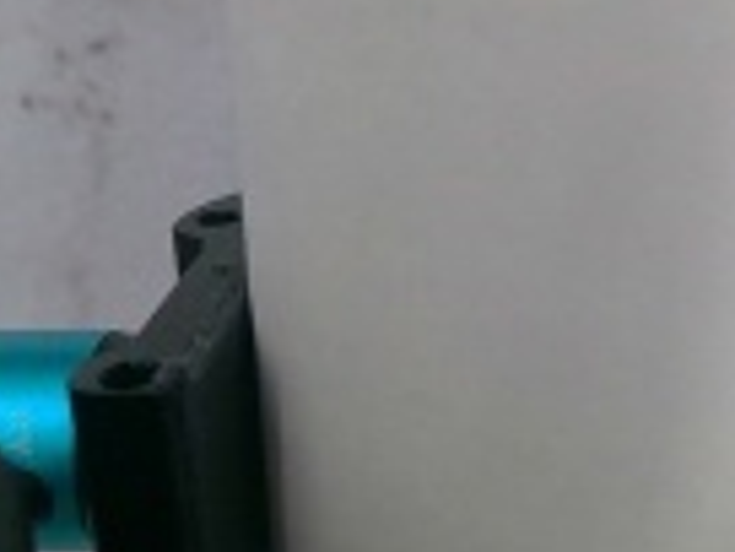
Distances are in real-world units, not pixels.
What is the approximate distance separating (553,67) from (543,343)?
0.016 meters

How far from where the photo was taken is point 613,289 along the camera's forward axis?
0.221 ft

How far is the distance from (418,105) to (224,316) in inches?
0.92

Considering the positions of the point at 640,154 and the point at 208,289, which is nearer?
the point at 640,154

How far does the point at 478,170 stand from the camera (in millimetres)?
69

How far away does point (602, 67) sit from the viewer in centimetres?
6.6

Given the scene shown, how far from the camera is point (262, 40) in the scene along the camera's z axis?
0.079 metres

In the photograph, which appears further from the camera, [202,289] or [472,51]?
[202,289]

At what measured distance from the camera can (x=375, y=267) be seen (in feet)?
0.243

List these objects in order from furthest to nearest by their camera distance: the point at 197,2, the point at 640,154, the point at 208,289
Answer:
the point at 197,2, the point at 208,289, the point at 640,154

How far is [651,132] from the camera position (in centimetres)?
6.6

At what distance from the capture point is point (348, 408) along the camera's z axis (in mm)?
78

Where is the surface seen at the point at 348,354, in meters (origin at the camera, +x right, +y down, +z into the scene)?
(-0.001, 0.005, 0.077)

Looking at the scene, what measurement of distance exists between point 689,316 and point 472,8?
0.072 ft

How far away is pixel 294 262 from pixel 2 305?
11.5 cm

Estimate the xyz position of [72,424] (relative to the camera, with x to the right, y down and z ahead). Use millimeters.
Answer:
(-18, 9, 76)

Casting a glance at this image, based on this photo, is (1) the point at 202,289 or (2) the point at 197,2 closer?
(1) the point at 202,289

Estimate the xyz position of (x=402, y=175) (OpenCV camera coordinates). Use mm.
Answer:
(2, -6, 72)

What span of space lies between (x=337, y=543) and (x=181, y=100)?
0.392 feet

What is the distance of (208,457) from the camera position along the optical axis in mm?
78

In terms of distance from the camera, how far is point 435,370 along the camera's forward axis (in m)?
0.073

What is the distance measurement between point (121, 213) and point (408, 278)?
120 millimetres

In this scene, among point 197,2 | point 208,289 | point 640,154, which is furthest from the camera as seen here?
point 197,2
